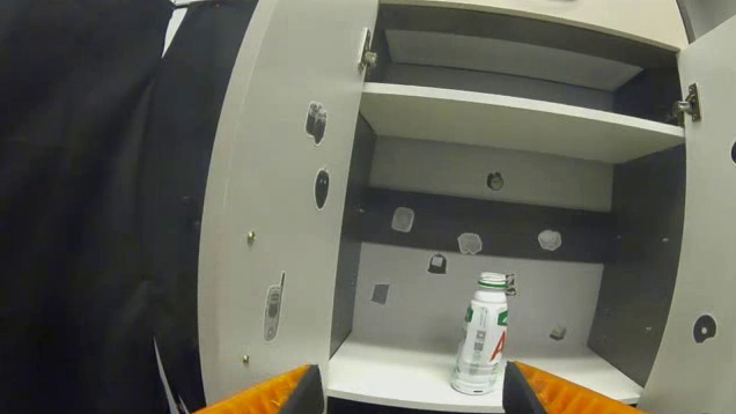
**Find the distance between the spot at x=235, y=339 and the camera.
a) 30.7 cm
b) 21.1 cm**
b

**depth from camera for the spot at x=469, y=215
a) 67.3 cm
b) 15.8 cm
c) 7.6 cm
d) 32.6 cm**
a

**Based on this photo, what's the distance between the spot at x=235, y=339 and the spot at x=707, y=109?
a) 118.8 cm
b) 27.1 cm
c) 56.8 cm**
c

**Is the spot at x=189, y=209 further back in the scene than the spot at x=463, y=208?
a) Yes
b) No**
a

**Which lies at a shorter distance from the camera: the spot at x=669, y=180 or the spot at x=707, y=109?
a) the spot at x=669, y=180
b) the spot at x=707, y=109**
b

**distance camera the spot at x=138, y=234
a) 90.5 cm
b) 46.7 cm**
a

